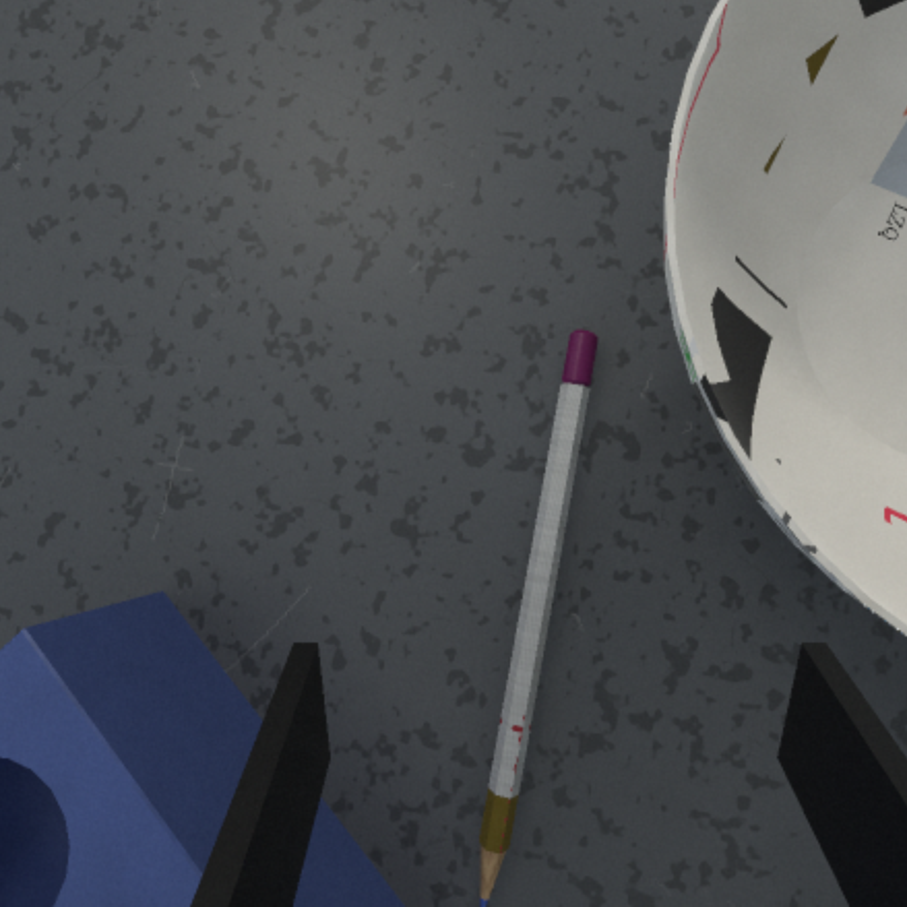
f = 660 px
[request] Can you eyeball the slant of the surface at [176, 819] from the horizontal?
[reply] about 89°
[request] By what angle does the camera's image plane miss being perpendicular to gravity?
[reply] about 8°
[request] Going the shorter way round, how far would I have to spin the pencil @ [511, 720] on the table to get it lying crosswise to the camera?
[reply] about 79°
